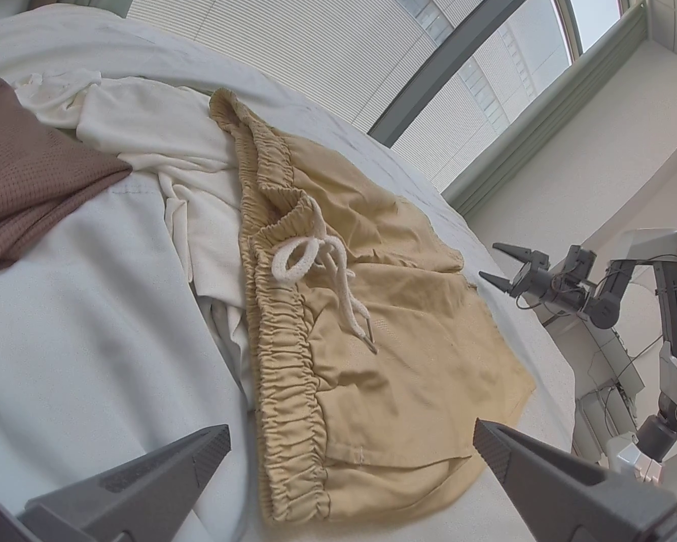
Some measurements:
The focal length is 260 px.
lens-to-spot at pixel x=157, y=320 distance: 9.8 cm
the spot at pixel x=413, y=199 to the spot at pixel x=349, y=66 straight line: 89.7 cm
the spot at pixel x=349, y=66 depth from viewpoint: 110.6 cm
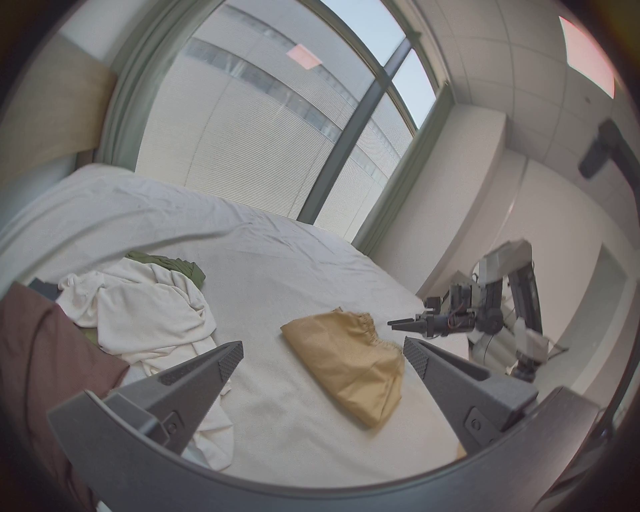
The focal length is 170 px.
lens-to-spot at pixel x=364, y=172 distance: 160.4 cm
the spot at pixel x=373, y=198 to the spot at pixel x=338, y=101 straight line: 107.7 cm
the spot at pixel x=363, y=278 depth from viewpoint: 89.7 cm
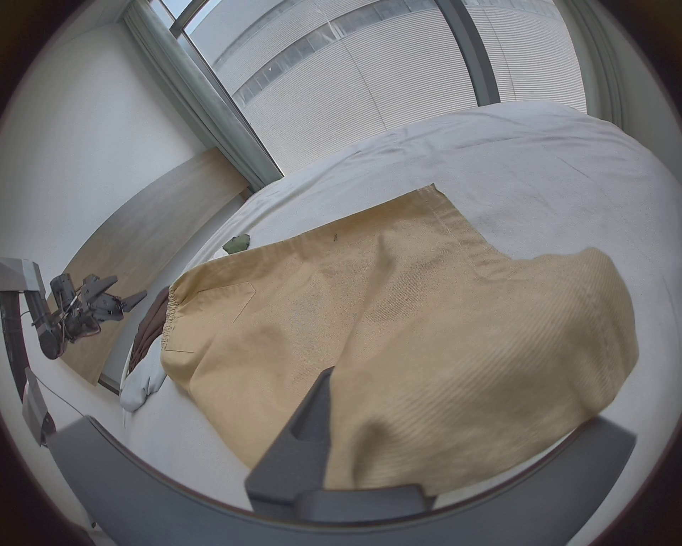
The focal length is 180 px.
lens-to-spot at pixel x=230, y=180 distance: 107.7 cm
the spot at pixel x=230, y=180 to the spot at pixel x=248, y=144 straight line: 27.8 cm
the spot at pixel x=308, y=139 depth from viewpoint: 100.9 cm
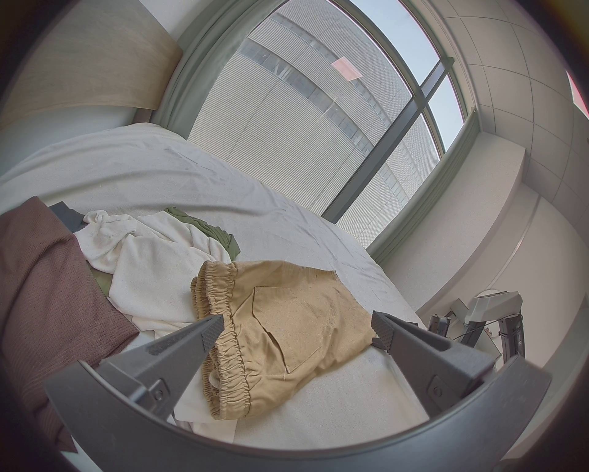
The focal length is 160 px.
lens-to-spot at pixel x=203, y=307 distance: 13.0 cm
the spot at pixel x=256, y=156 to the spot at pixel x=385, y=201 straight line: 137.0 cm
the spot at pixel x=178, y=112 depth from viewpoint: 65.0 cm
